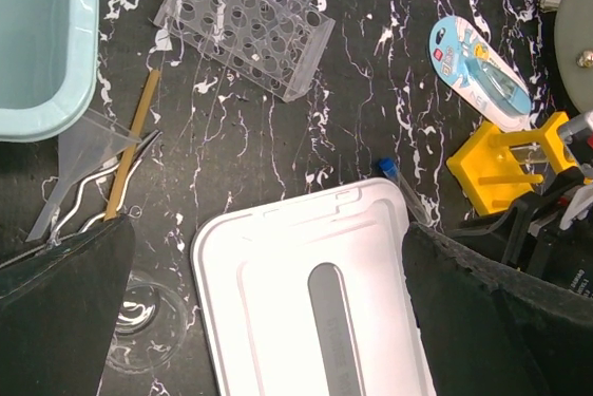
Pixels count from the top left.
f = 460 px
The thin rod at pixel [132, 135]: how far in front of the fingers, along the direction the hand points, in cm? 15.4 cm.
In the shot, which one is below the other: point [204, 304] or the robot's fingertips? Point [204, 304].
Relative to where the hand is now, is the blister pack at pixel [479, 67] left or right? Right.
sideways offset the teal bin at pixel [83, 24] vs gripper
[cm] 8.2 cm to the left.
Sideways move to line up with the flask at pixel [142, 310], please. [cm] 9.7 cm to the left.
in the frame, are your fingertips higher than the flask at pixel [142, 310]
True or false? True.
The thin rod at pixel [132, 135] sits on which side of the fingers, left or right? Left.
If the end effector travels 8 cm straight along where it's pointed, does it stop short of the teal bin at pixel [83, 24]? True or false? True.
